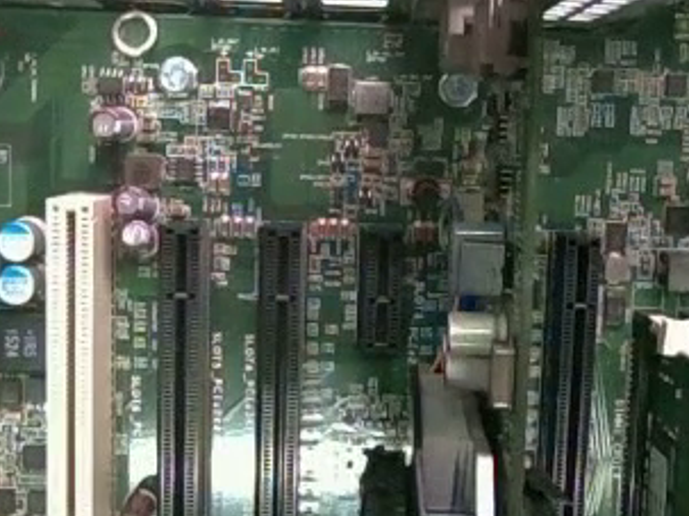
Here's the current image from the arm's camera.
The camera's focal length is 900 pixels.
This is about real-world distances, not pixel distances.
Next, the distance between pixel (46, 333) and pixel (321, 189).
6.4 centimeters
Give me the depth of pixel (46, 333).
19.0 centimeters
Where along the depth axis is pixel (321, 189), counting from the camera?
18.9 centimeters
